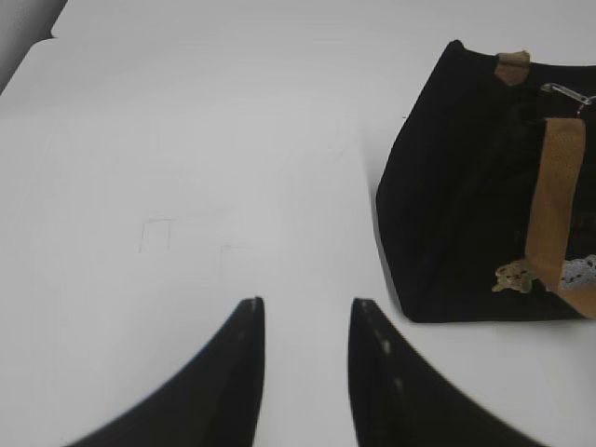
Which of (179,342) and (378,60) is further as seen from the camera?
(378,60)

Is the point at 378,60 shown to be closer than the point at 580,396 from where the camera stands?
No

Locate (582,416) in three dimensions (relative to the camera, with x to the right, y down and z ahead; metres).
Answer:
(0.159, 0.117, 0.260)

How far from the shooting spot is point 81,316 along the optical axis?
29.1 centimetres

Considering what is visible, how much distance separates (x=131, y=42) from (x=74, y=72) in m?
0.074

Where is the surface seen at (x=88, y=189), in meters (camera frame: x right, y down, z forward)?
(-0.166, -0.017, 0.361)

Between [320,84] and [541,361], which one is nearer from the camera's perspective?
[541,361]

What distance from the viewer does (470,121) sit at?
237 mm

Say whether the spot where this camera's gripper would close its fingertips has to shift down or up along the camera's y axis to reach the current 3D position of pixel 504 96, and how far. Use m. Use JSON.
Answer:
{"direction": "up", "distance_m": 0.087}

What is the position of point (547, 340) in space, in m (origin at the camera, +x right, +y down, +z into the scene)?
(0.155, 0.082, 0.291)

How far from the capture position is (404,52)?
50.6 centimetres

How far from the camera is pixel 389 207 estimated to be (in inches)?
12.72

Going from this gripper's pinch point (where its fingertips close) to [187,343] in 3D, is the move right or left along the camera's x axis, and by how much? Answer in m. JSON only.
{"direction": "left", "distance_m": 0.071}

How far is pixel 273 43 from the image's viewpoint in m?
0.514

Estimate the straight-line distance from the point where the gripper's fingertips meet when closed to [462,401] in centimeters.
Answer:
5.1

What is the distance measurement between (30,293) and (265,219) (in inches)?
6.44

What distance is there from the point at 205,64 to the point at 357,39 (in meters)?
0.175

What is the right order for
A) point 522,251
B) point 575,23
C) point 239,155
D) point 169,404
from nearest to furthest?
point 169,404 < point 522,251 < point 239,155 < point 575,23

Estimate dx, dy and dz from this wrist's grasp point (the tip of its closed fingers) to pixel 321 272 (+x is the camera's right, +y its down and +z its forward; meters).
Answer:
(0.012, 0.010, 0.196)

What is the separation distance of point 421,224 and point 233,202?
14.9cm

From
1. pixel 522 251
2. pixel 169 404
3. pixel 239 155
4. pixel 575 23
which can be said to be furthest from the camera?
pixel 575 23

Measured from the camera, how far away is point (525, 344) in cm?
28.9

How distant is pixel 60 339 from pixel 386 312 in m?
0.204

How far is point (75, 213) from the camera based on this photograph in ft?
1.132

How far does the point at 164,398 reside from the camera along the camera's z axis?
2.87 inches

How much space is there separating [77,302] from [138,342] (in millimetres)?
53

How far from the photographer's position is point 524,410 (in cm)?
26.1
